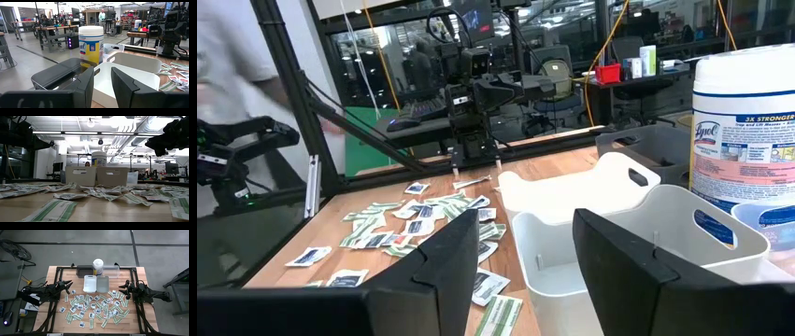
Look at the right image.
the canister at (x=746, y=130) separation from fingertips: 28.6 cm
